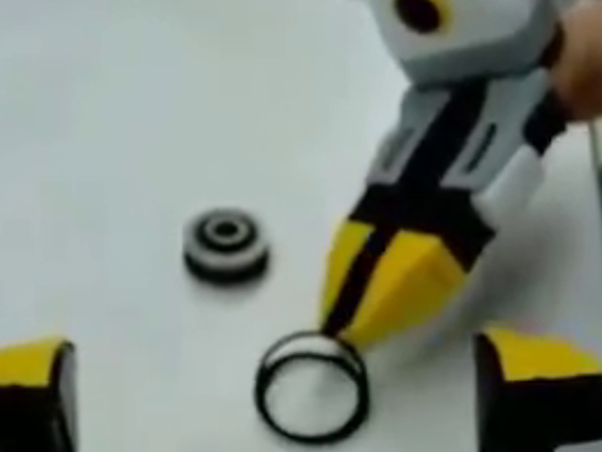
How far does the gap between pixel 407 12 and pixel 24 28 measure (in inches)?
20.51

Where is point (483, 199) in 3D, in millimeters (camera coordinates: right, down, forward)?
(66, -8, 171)

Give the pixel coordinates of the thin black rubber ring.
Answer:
(261,393)

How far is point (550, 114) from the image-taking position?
0.582 feet

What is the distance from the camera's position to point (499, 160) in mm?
174

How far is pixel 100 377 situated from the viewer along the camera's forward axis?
0.191 meters

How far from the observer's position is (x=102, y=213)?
26.9cm

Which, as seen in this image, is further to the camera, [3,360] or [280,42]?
[280,42]

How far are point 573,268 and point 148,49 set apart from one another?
429 millimetres

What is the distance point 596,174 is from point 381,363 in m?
0.247

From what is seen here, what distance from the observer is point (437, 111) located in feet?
0.728

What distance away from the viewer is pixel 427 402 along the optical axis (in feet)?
0.643

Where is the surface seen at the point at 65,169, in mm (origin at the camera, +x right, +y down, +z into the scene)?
(-154, -32, 297)

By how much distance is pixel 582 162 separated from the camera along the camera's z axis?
34.7 cm

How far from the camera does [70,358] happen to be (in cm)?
10.7

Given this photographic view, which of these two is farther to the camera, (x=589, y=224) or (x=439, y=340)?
(x=589, y=224)

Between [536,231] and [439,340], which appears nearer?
[439,340]

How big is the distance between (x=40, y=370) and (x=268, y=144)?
26.7 centimetres
